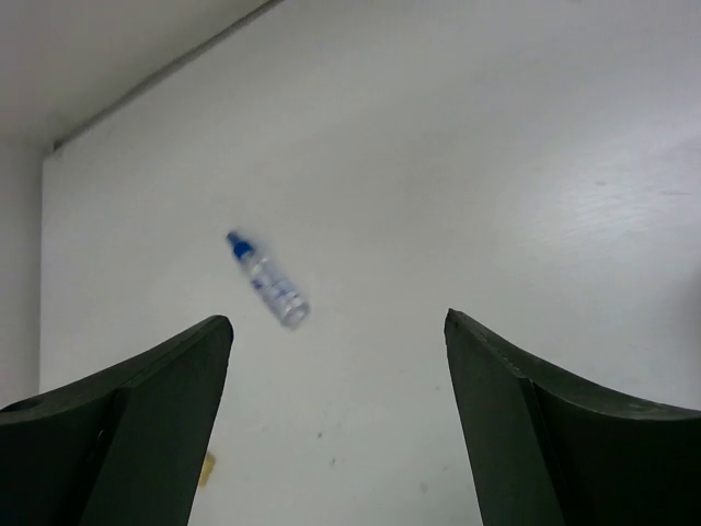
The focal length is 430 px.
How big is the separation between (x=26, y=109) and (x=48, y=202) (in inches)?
5.90

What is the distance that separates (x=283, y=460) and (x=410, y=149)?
32.7 cm

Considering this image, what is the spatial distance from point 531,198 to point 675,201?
9.3 centimetres

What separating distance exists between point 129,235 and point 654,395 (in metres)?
0.618

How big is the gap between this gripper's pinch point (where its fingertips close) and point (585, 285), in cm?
24.2

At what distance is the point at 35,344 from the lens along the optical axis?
0.708m

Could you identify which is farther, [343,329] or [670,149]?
[343,329]

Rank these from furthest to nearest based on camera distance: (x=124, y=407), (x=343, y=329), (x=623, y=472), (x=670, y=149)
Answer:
1. (x=343, y=329)
2. (x=670, y=149)
3. (x=124, y=407)
4. (x=623, y=472)

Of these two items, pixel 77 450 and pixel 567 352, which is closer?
pixel 77 450

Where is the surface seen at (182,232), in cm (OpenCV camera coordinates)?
(-21.6, -4.2, 54.7)

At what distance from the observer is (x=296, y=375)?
43.4cm

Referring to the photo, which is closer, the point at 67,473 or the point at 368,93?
the point at 67,473

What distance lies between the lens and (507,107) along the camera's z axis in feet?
1.178

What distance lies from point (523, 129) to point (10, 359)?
800mm

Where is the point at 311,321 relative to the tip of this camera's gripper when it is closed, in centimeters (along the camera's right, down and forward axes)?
(-3.6, 3.6, 28.3)

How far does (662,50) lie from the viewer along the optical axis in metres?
0.308

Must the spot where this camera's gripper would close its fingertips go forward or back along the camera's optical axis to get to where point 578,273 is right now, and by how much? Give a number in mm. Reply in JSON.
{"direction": "forward", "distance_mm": 169}

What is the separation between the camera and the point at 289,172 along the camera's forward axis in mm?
469

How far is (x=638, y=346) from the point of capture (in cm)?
29.5

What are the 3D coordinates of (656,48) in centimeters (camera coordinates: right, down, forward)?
(22.0, -15.7, 31.0)

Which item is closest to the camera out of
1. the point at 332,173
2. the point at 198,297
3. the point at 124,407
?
the point at 124,407

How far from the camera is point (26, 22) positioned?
1.716 feet

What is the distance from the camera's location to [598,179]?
0.319m

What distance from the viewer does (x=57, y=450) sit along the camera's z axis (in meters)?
0.063

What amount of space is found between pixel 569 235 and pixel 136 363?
314 mm

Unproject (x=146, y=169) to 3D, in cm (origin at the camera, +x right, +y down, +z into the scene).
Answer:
(-28.9, -13.5, 60.3)

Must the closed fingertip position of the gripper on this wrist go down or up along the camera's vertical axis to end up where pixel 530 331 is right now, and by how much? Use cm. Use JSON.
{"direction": "down", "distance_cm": 3.1}
